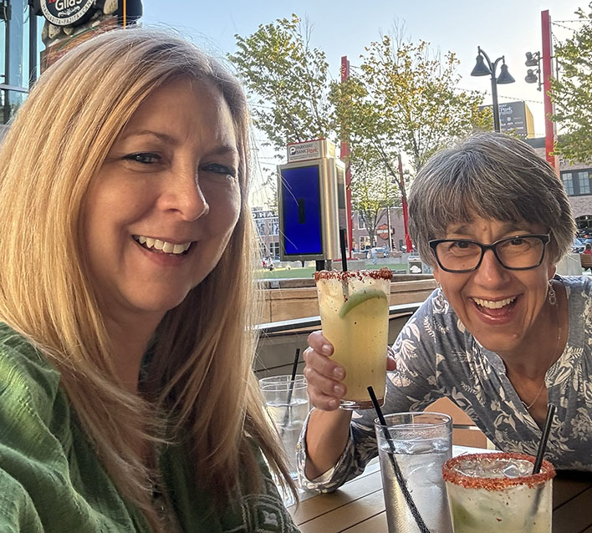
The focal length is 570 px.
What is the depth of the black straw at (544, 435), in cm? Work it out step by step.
Endpoints: (552, 404), (535, 474)
Physical span: about 11.2 cm
Span in pixels = sqrt((552 - 535)^2 + (474 - 404)^2) = 72 px
Depth = focal length * physical span / span in pixels = 570 * 11.2 / 72 = 88.7 cm
